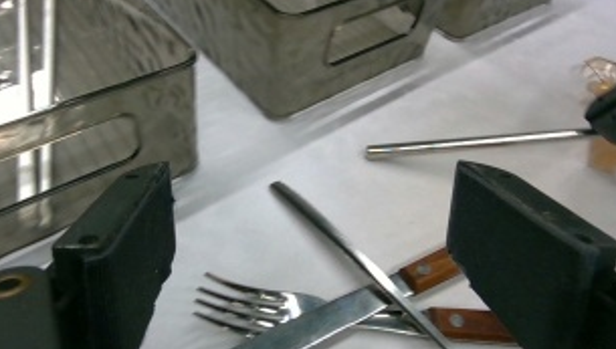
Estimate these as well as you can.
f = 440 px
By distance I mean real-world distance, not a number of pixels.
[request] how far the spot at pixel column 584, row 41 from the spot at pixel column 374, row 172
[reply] 26.6cm.
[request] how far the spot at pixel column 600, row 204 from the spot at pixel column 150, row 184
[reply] 27.6cm.
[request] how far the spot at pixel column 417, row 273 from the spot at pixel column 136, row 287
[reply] 16.2cm.
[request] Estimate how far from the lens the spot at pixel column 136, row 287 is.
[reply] 7.5cm.
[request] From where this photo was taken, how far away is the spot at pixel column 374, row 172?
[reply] 26.4cm.
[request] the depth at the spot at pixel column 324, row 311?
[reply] 19.9cm.
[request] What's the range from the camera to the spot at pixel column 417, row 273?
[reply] 21.3cm.
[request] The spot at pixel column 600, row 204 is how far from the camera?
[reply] 27.1cm.
